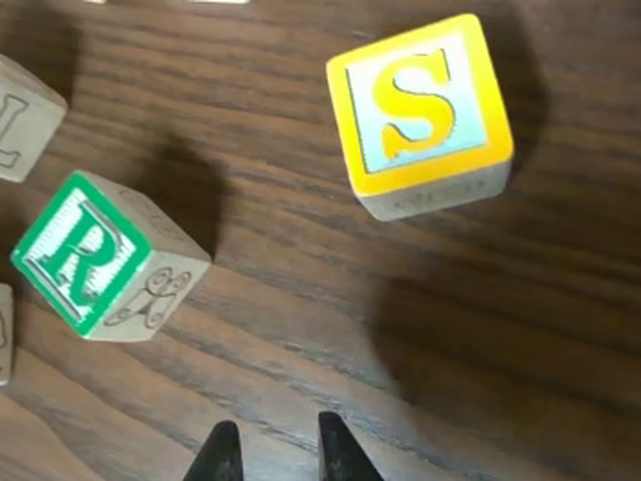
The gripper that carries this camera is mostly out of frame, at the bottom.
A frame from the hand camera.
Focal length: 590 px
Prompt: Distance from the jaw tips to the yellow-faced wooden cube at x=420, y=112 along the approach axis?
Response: 1.6 inches ahead.

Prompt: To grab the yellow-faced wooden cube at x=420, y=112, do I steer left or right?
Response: For the yellow-faced wooden cube at x=420, y=112, it's right.

